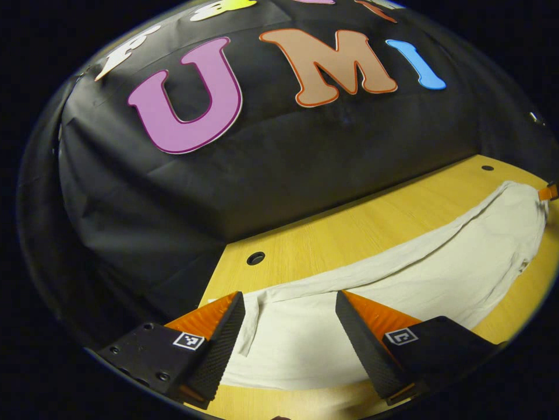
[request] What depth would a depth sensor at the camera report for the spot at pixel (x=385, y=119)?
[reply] Approximately 14.8 in.
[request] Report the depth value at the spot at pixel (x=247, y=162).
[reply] Approximately 16.6 in.
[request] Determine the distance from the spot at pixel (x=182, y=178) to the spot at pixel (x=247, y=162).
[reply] Approximately 6.8 in.
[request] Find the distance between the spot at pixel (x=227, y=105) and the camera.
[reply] Approximately 13.1 in.
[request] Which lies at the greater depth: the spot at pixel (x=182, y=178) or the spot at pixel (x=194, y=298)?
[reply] The spot at pixel (x=194, y=298).
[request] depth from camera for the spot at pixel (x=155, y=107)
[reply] Approximately 12.0 in.
